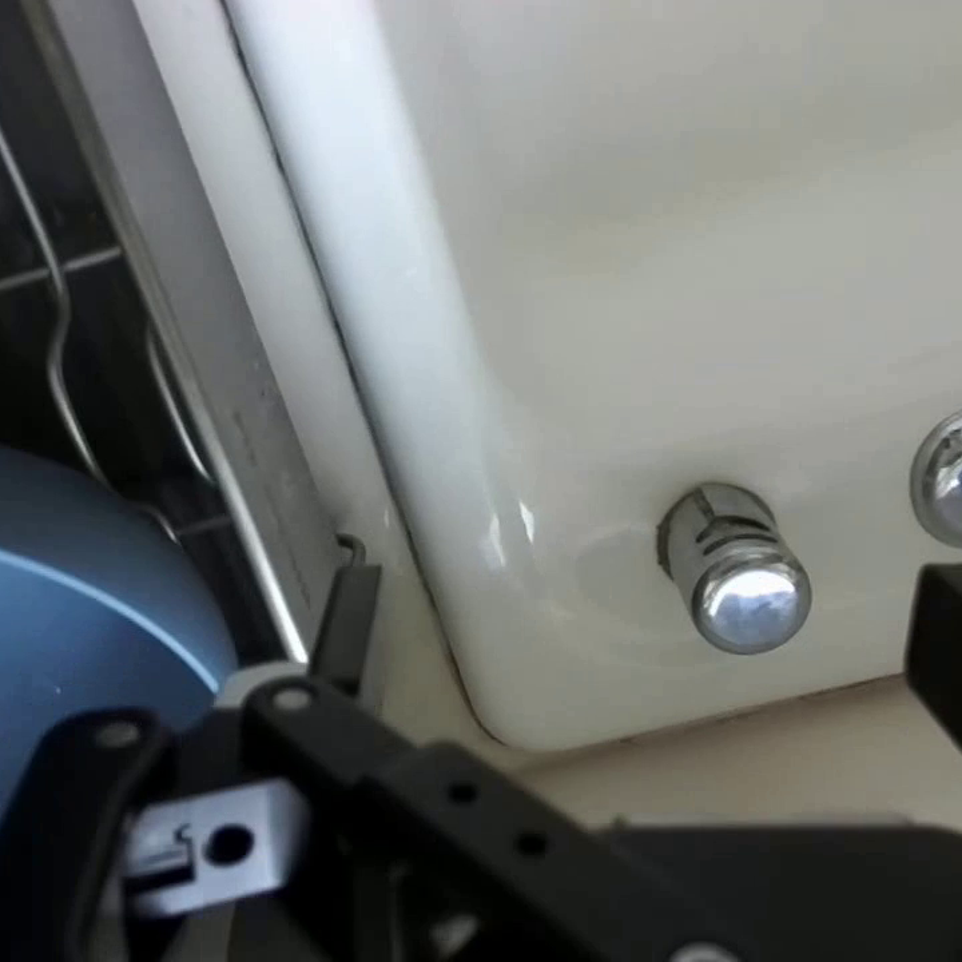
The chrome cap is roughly 1.5 in across.
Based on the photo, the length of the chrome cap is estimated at 2.5 in.
